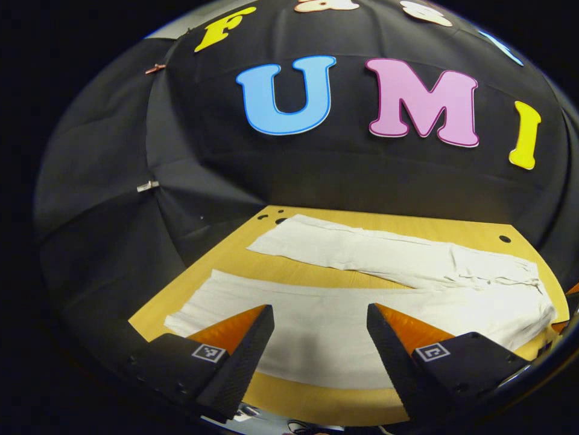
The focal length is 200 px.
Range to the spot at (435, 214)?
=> 543 mm
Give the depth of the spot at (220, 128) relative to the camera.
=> 643 mm
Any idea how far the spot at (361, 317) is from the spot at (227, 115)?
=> 793 mm
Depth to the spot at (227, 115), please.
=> 599 mm
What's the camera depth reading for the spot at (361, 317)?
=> 287 mm
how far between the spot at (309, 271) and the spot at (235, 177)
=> 540 mm
